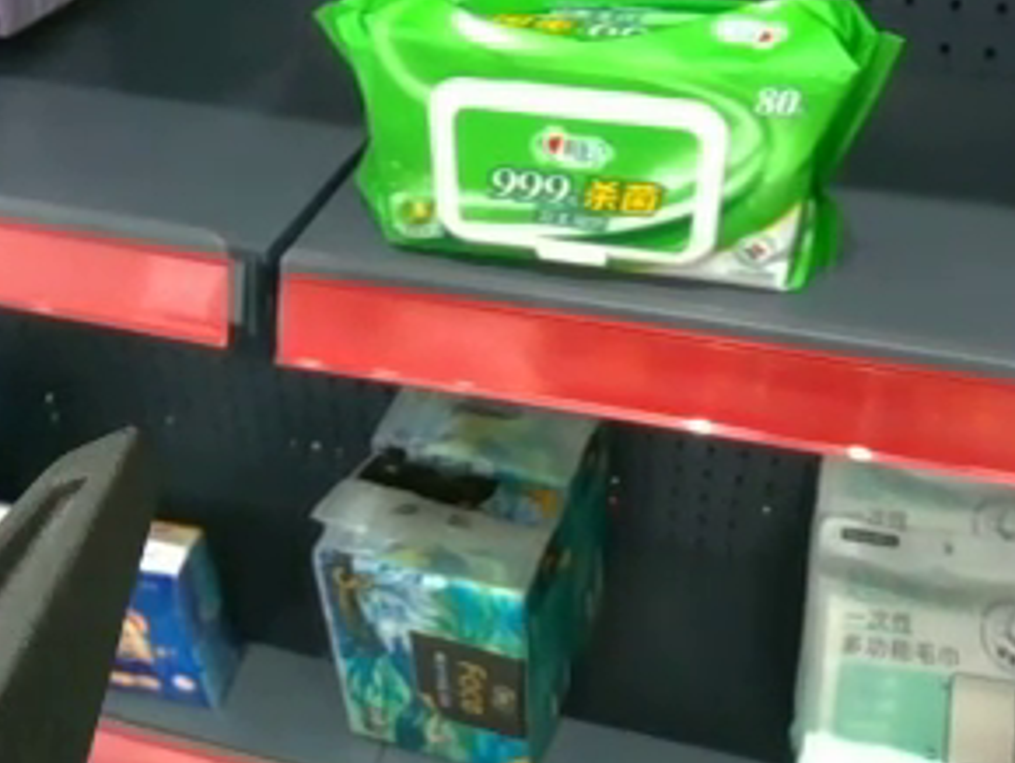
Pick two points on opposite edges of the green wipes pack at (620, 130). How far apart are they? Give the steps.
True size ≈ 18.6 cm
Endpoints: (369, 115), (848, 145)
Apparent size = √((848 - 369)² + (145 - 115)²) = 480 px
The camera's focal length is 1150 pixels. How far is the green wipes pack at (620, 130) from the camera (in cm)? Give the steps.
Depth = focal length · true size / apparent size = 1150 · 18.6 / 480 = 44.6 cm
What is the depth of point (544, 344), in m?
0.472
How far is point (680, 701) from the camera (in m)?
0.803
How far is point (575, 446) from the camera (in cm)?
71.0
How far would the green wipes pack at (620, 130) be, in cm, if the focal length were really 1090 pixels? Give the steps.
Depth = focal length · true size / apparent size = 1090 · 18.6 / 480 = 42.2 cm
